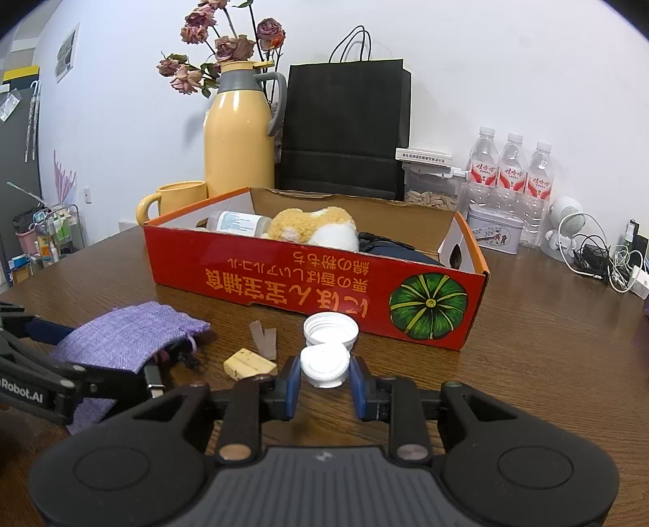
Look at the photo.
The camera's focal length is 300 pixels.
Of the pouch at <130, 336> and the small white cap at <324, 363>, the one sitting further away is the pouch.
Seen from the camera, of the yellow block at <250, 363> and the surface at <390, 234> the further one is the surface at <390, 234>.
Comparing the larger white lid at <331, 330> and the surface at <445, 213>, the more distant object is the surface at <445, 213>.
The small white cap at <324, 363> and the yellow block at <250, 363> are 7cm apart.
The distance from the camera to the surface at <457, 346> comes out to 22cm.
The surface at <194, 396> is farther from the camera than the surface at <508, 429> by 2cm.
